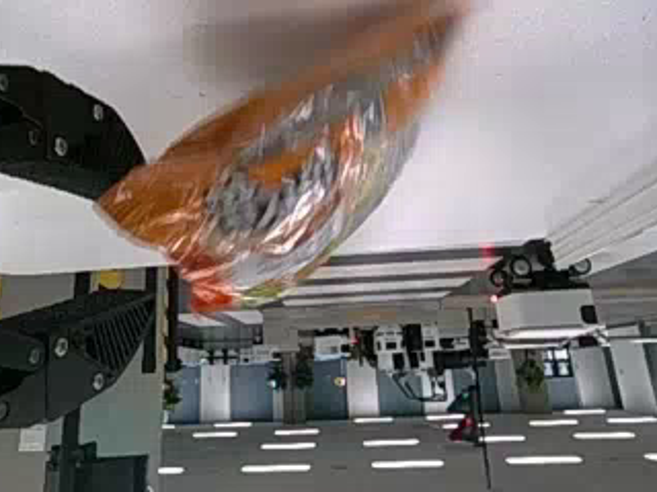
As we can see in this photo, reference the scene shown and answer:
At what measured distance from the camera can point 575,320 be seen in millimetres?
4011

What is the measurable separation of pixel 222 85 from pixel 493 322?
752.8cm

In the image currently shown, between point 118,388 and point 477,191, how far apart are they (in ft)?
7.824

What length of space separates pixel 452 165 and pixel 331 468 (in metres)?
8.348

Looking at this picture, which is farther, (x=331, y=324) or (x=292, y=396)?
(x=292, y=396)

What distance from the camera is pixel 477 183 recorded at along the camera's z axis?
0.416 metres

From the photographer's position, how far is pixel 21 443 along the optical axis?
6.616ft

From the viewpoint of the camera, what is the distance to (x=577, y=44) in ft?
0.784

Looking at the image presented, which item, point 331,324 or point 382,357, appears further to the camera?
point 382,357

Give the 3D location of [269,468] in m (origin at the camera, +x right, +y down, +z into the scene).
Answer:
(-1.045, 3.942, 7.813)

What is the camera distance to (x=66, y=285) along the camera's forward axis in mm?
2233

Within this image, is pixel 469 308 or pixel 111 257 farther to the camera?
pixel 469 308

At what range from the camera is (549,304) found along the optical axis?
4.033m

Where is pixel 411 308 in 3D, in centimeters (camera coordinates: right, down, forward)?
(131.2, 100.3, 726.3)

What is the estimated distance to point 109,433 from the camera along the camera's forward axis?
2180 mm

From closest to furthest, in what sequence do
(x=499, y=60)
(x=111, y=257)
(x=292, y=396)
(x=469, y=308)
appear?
(x=499, y=60) → (x=111, y=257) → (x=469, y=308) → (x=292, y=396)

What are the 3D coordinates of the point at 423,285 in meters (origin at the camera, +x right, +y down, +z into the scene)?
(1.134, 0.482, 5.467)

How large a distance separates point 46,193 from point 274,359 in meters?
12.338

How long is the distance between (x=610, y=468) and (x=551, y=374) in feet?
19.285

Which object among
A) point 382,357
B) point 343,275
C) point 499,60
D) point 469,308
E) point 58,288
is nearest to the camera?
point 499,60

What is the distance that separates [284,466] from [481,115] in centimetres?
861.8

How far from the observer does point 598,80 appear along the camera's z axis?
272 mm

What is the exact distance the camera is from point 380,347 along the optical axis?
909.1 cm
